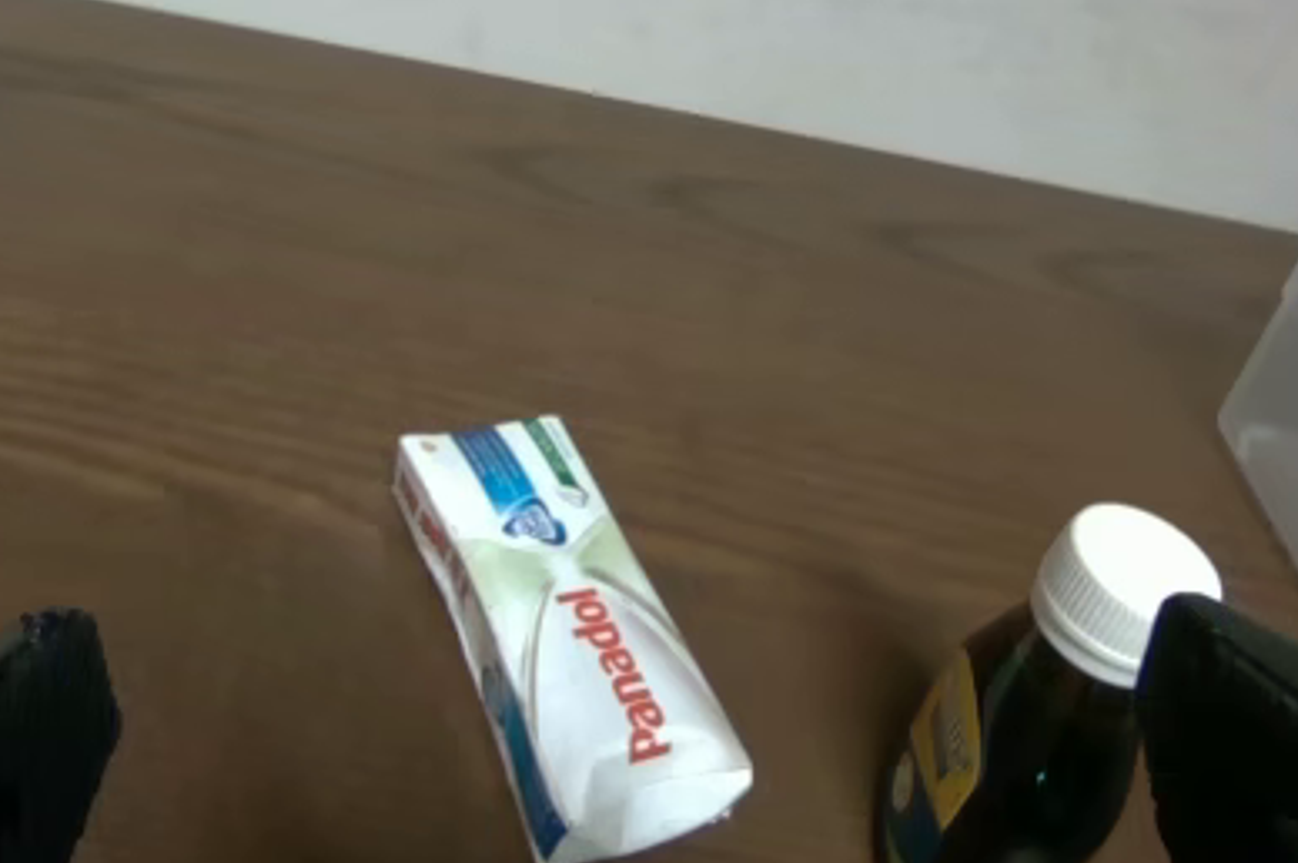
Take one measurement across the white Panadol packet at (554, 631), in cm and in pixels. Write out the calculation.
Real span ≈ 5.1 cm
Endpoints: (470, 665), (657, 592)
Apparent span = √((657 − 470)² + (665 − 592)²) = 201 px
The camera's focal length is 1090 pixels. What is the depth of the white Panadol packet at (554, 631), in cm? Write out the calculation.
Distance = focal length × real span ÷ apparent span = 1090 × 5.1 ÷ 201 = 27.7 cm
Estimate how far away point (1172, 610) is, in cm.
9.1
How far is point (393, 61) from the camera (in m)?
0.61
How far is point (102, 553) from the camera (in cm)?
29.9
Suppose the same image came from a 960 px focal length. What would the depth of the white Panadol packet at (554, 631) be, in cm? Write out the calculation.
Distance = focal length × real span ÷ apparent span = 960 × 5.1 ÷ 201 = 24.4 cm
